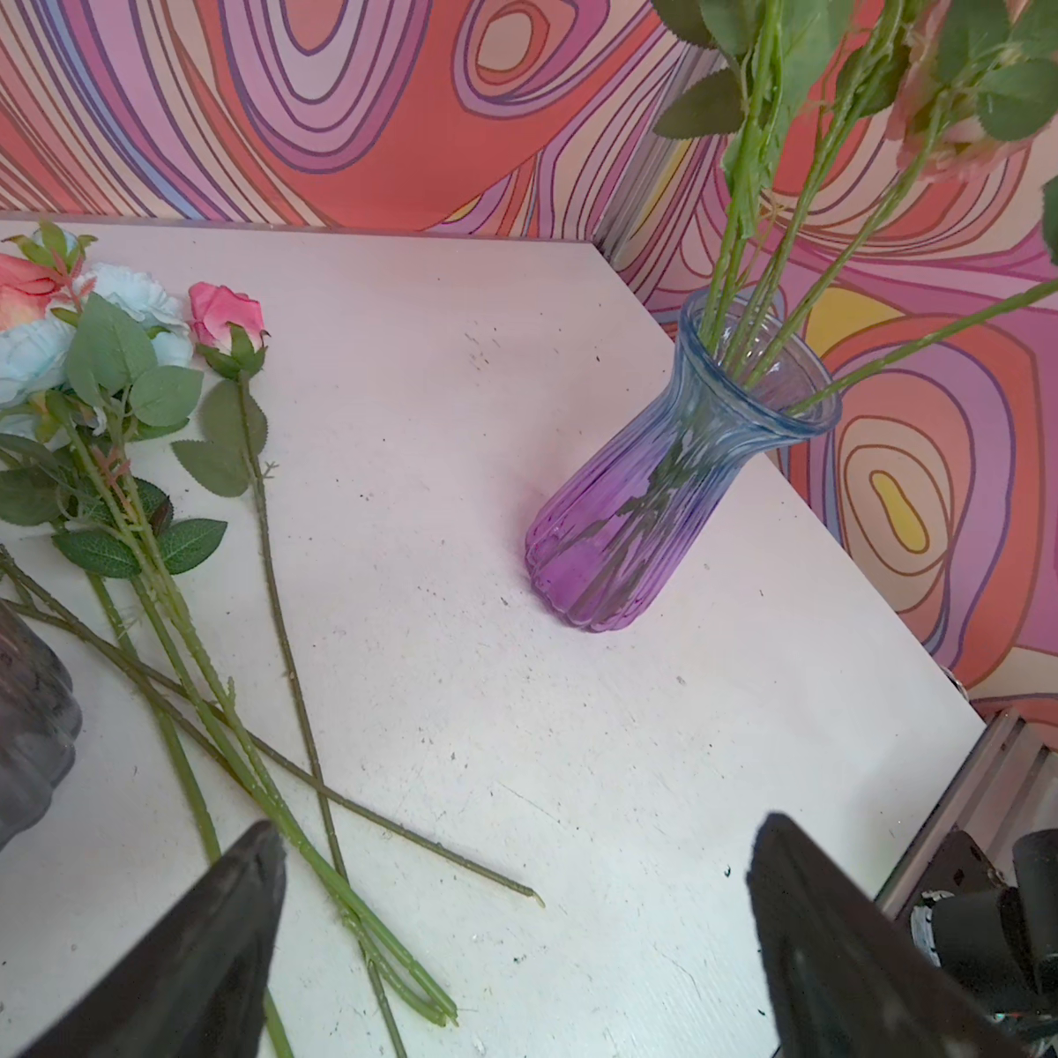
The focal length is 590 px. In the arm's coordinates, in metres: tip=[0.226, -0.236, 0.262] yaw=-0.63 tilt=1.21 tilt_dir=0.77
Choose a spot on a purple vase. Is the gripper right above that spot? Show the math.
Purple vase: pixel (610, 534)
Where the gripper would land: (286, 994)
Gap right in the picture ≈ 0.138 m
Gap up in the picture ≈ 0.220 m
Picture right, in the arm's axes = (cos(yaw), sin(yaw)) = (cos(-0.63), sin(-0.63)) = (0.808, -0.589)
Picture up, in the arm's axes = (-sin(yaw), cos(yaw)) = (0.589, 0.808)
Move = gap right × picture right + gap up × picture up = 0.138 × (0.808, -0.589) + 0.220 × (0.589, 0.808) = (0.241, 0.096) m
Goal = tip + move = (0.226, -0.236) + (0.241, 0.096) = (0.467, -0.140) m
Distance to move = √(0.241² + 0.096²) = 0.259 m
Lined up (within 0.02 m)? 0.259 ≥ 0.02, so no
